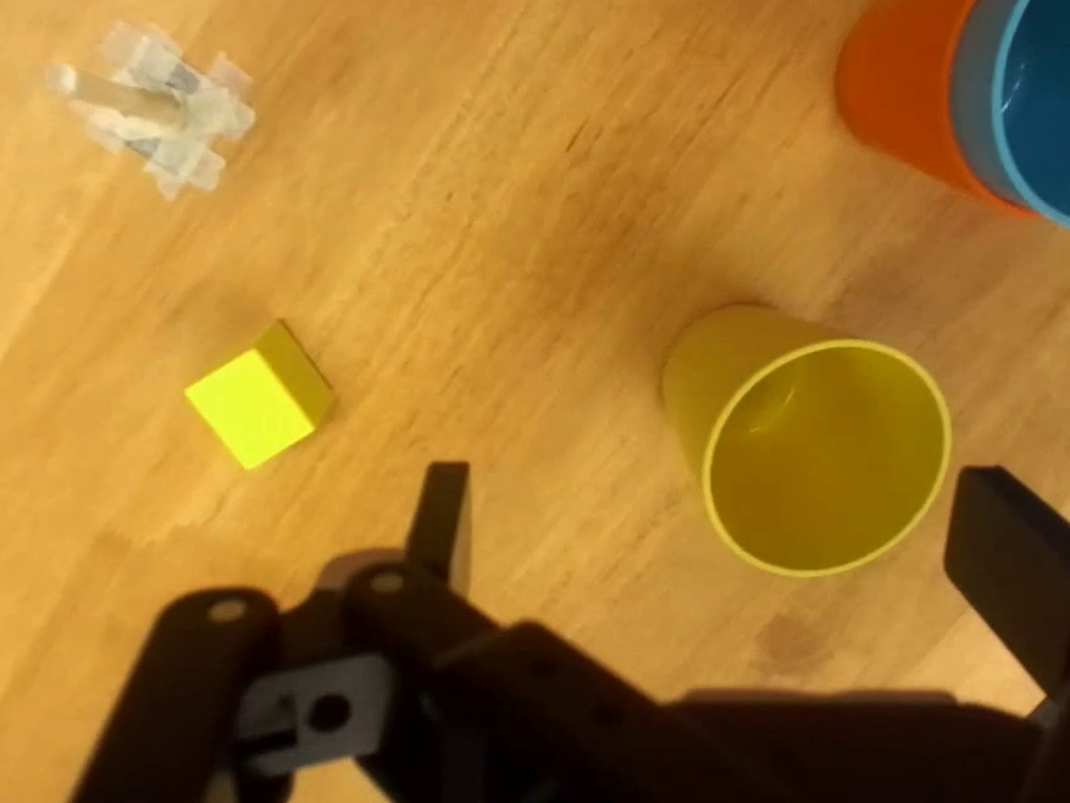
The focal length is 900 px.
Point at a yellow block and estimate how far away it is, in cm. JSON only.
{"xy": [261, 398], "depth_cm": 29.1}
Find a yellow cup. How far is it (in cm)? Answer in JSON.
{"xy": [815, 459], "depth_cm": 32.3}
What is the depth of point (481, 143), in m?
0.301
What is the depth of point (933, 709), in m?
0.095
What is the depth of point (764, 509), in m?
0.305
